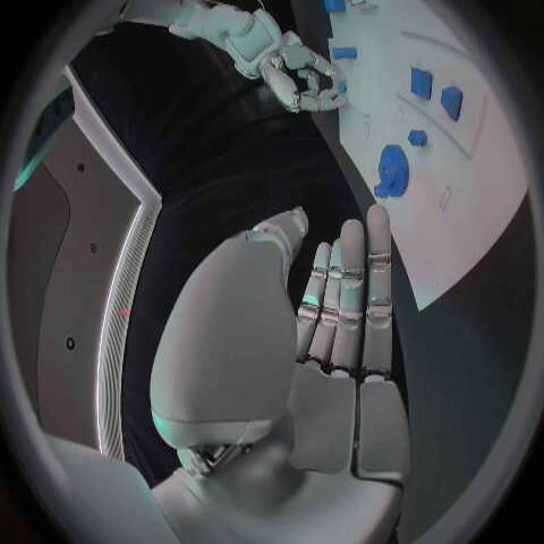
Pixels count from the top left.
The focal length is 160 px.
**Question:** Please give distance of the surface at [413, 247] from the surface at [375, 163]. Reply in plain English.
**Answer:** Somewhere around 5.7 inches.

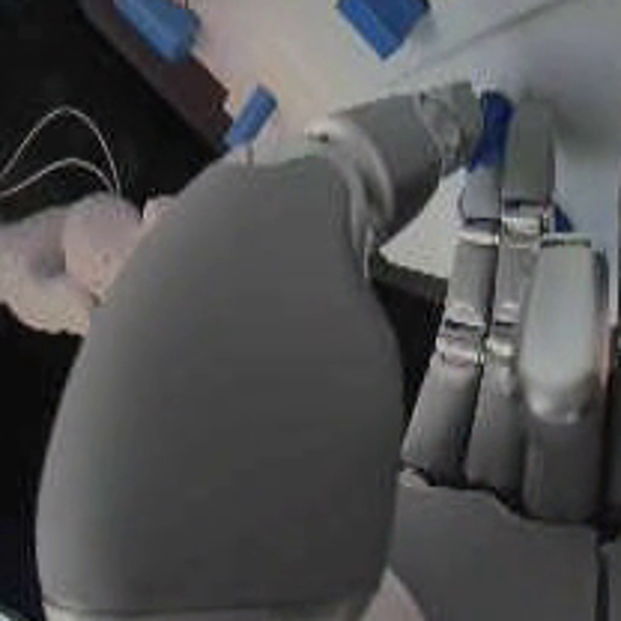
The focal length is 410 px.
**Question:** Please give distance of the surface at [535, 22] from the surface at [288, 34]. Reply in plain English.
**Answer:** Somewhere around 5.4 inches.

